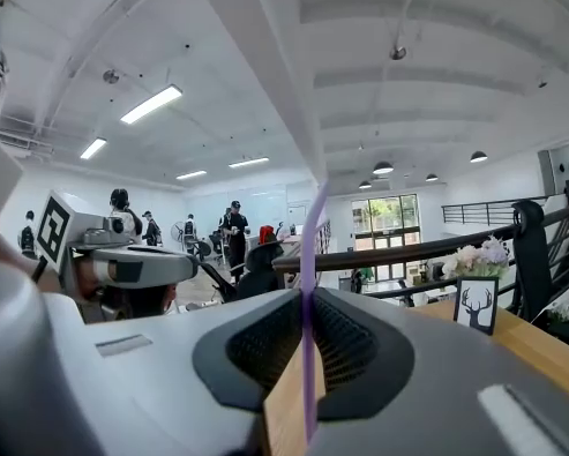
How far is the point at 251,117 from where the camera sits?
12.567 feet

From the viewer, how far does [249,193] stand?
6035 mm

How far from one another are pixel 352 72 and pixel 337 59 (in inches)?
18.07

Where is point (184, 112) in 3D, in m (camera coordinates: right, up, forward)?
(-2.411, 2.542, 3.289)

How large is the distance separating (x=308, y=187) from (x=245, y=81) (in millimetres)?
3796

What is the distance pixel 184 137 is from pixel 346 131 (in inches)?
188.63

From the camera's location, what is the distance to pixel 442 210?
19.263 ft

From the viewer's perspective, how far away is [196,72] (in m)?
2.171

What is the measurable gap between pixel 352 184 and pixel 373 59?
533.2 centimetres

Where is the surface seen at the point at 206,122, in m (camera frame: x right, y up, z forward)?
(-2.097, 2.603, 3.874)

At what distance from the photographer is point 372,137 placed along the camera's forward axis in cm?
472.0

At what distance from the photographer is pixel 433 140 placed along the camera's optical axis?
4285mm

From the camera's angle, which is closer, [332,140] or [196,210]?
[332,140]

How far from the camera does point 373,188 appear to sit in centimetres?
676.1

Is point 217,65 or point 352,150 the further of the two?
point 352,150

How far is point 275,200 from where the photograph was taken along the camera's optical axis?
19.376 ft
